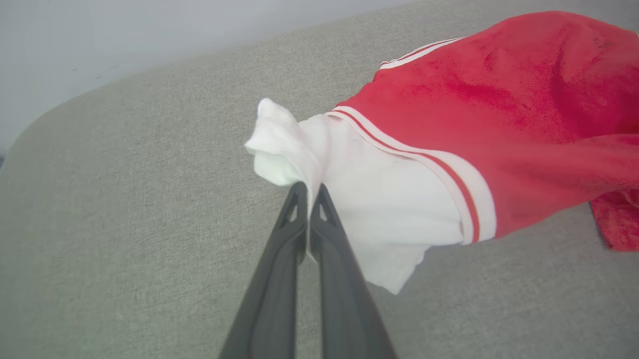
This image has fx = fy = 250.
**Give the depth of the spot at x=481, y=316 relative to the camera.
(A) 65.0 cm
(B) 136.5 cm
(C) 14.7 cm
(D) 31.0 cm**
(C)

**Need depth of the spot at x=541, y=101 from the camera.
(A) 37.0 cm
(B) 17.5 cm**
(B)

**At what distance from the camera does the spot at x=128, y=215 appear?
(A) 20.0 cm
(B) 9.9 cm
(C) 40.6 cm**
(A)

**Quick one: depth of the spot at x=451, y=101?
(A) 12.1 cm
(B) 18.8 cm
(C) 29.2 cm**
(B)

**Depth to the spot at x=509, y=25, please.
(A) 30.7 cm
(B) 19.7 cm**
(B)

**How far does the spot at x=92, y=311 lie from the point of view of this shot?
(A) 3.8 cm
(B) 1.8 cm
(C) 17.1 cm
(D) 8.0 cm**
(C)

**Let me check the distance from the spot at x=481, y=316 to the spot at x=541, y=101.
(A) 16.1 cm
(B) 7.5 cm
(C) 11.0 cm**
(A)

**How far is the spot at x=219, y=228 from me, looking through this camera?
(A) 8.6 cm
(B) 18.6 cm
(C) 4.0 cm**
(B)

